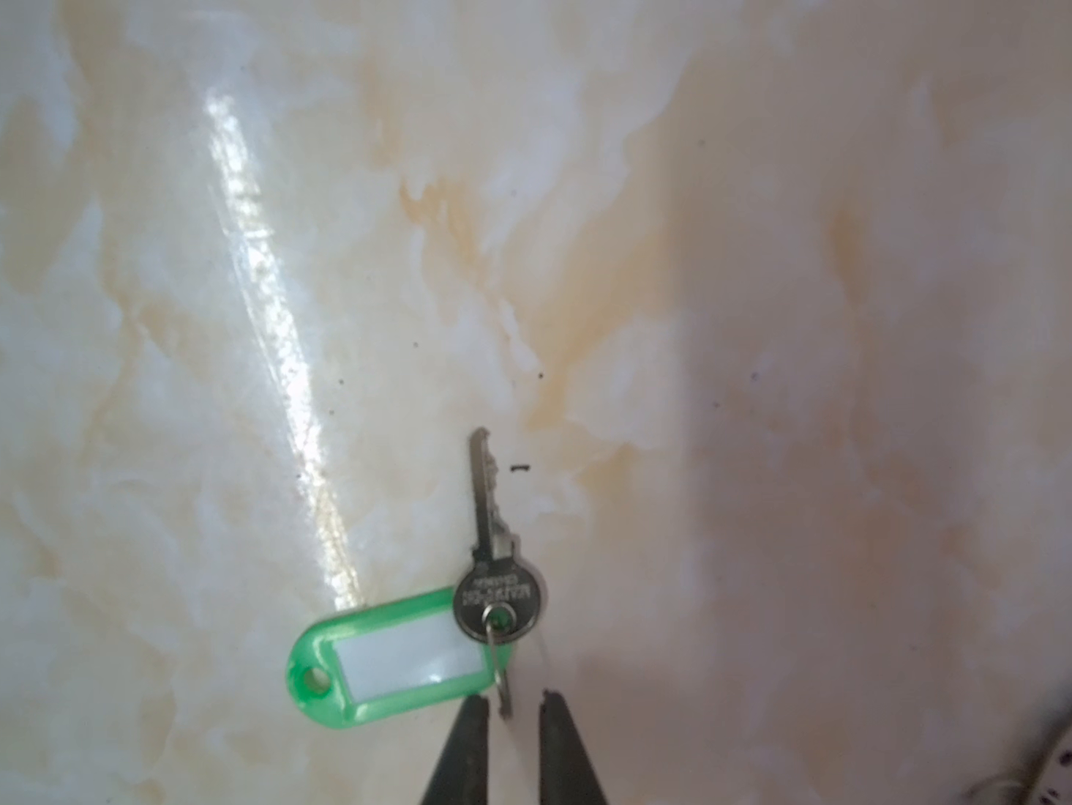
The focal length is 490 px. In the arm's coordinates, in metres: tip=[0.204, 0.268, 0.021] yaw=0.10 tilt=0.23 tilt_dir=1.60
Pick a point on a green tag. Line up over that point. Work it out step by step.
Green tag: pixel (399, 663)
Going straight down, the gripper lands at: (505, 673)
Gap right in the image ≈ -0.023 m
Gap up in the image ≈ 0.003 m
Image right, in the arm's axes = (cos(yaw), sin(yaw)) = (cos(0.10), sin(0.10)) = (0.995, 0.100)
Image up, in the arm's axes = (-sin(yaw), cos(yaw)) = (-0.100, 0.995)
Move = gap right × image right + gap up × image up = -0.023 × (0.995, 0.100) + 0.003 × (-0.100, 0.995) = (-0.023, 0.001) m
New position = tip + move = (0.204, 0.268) + (-0.023, 0.001) = (0.181, 0.269) m
Distance to move = √((-0.023)² + 0.001²) = 0.023 m
Already lined up (within 0.02 m)? 0.023 ≥ 0.02, so no
